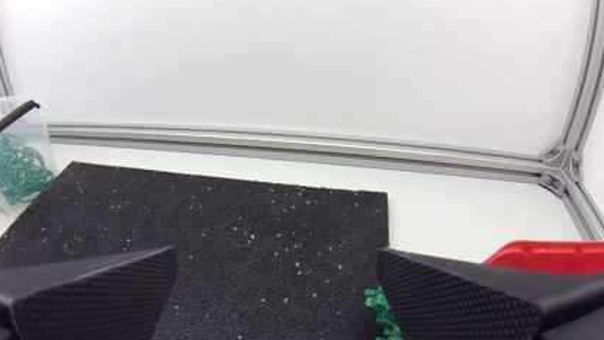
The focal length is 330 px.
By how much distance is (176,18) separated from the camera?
50.1 cm

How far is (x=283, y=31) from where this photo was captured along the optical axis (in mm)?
495

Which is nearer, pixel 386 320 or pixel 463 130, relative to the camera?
pixel 386 320

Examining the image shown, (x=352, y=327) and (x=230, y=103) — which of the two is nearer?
(x=352, y=327)

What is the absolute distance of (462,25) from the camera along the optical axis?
436 millimetres

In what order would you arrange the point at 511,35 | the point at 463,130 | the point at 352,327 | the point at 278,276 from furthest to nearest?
the point at 463,130 → the point at 511,35 → the point at 278,276 → the point at 352,327

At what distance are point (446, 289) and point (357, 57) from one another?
0.484m

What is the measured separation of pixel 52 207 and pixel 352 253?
0.487m

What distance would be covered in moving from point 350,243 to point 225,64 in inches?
14.26

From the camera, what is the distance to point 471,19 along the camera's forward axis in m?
0.427

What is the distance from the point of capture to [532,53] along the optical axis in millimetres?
428

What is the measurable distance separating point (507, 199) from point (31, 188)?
0.845m

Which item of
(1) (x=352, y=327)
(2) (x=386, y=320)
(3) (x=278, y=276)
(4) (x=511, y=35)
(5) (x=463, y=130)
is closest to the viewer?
(2) (x=386, y=320)

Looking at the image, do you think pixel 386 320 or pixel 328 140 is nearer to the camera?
pixel 386 320

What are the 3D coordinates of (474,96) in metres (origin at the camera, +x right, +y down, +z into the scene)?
(0.293, -0.123, 0.497)

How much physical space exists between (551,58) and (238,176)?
0.581 meters

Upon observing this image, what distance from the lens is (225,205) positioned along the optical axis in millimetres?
459

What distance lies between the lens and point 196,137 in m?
0.583

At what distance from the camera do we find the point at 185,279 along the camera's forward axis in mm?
352

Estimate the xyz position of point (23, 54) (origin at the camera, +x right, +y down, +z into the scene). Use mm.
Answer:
(-697, -297, 575)

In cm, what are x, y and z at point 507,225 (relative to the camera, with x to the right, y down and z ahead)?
(31.5, 8.4, 43.0)

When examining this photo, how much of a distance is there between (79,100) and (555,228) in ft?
3.244

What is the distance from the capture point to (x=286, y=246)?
1.305 feet
